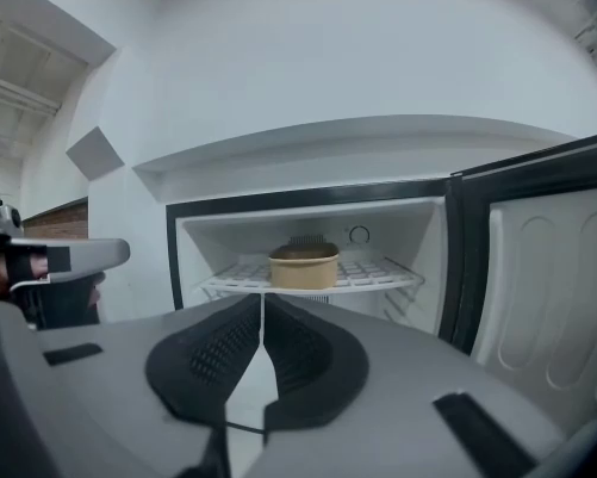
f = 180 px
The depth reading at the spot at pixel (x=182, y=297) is 24.7 centimeters.
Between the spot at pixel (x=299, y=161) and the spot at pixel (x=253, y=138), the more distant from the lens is the spot at pixel (x=299, y=161).
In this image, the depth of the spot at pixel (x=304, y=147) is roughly 61.3 centimeters.
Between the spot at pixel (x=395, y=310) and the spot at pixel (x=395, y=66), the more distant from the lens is the spot at pixel (x=395, y=66).
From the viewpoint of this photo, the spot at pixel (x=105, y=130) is 36.5 centimeters away.
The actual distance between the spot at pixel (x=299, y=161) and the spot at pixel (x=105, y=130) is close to 79.3 centimeters.
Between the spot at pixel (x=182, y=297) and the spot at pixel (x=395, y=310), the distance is 38.6 centimeters.
